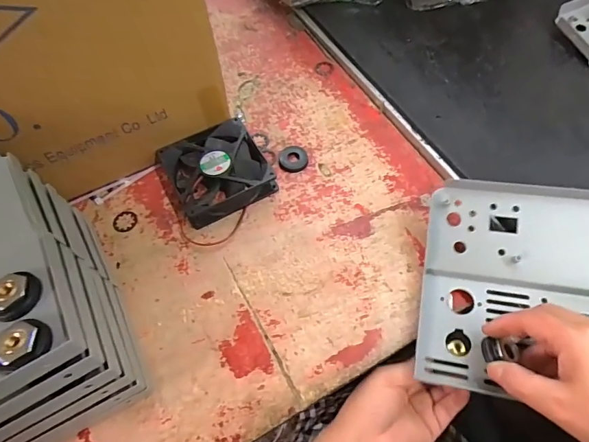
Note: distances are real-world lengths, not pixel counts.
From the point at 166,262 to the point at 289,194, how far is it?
0.434 feet

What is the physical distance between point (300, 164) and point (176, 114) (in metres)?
0.13

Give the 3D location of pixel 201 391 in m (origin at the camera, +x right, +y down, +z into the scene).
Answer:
(-0.072, 0.133, 0.319)

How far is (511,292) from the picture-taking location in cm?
33.3

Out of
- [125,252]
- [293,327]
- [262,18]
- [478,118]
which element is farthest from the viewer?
[262,18]

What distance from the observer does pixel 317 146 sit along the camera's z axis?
438mm

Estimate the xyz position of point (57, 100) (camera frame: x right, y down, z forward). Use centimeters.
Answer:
(-19.2, -9.8, 33.7)

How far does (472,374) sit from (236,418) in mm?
185

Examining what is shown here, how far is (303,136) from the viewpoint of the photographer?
44.7cm

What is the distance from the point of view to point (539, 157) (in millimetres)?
398

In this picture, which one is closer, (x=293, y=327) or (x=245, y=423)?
(x=245, y=423)

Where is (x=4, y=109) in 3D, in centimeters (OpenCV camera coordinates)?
(-21.9, -8.4, 31.5)

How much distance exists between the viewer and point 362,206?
1.304ft

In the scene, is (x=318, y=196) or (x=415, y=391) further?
(x=318, y=196)

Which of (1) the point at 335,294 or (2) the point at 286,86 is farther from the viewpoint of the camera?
(2) the point at 286,86

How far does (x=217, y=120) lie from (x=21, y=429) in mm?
294

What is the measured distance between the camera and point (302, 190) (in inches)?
16.18

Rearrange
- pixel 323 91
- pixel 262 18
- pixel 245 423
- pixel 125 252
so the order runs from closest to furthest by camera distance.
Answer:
1. pixel 245 423
2. pixel 125 252
3. pixel 323 91
4. pixel 262 18

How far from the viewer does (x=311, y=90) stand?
0.48m

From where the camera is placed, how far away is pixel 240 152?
0.43m

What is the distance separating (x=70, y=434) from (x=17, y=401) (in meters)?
0.10

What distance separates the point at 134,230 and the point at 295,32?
0.34 m

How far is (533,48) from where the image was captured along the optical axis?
19.60 inches
